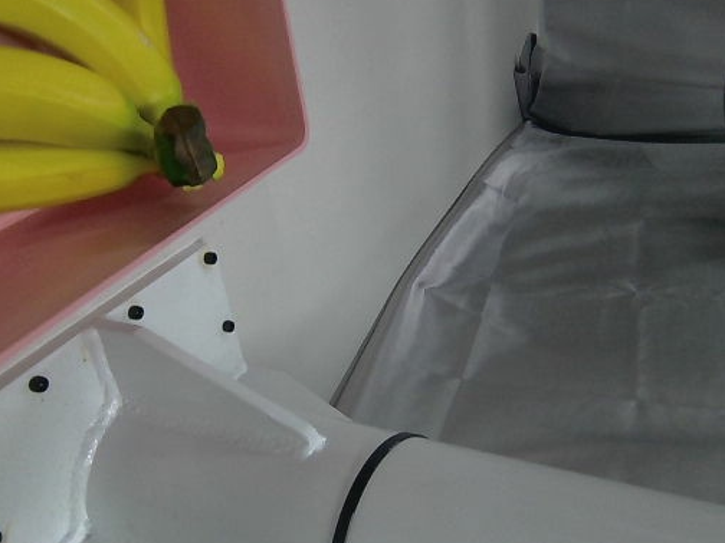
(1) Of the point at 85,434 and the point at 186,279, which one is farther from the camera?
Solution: The point at 186,279
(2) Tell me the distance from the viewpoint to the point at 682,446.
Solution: Around 621 millimetres
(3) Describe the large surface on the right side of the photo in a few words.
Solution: Creased grey fabric-like covering
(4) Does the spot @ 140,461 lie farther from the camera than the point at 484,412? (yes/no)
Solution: No
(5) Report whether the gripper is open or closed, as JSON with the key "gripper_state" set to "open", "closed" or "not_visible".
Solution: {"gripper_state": "not_visible"}
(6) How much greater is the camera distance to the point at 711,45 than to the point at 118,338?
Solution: Around 835 millimetres
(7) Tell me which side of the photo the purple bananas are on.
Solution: The bananas are yellow, not purple, and they are on the left side.
